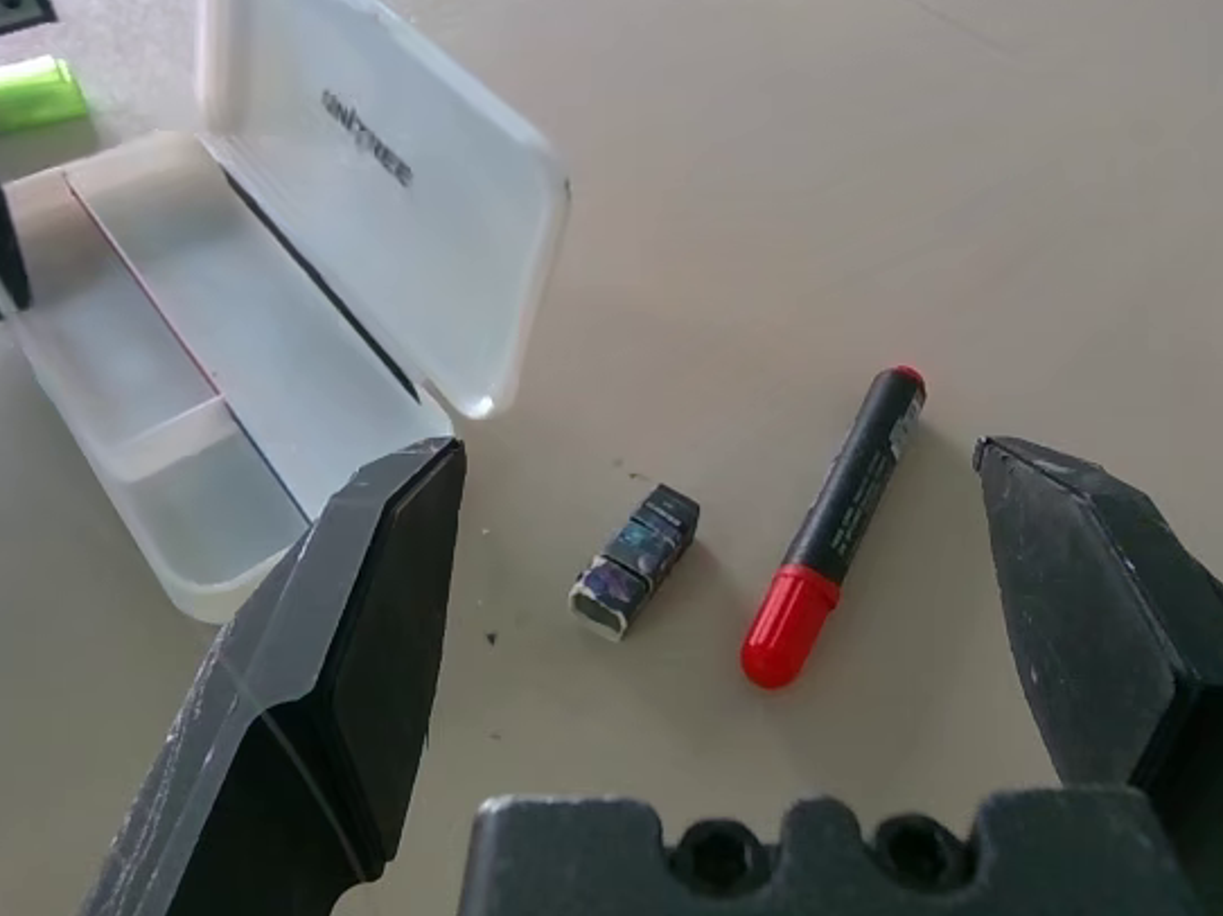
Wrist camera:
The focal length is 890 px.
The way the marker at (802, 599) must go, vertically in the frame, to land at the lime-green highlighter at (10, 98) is up.
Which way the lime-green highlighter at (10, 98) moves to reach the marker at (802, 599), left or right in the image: right.
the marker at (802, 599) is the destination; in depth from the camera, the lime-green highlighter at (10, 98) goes closer
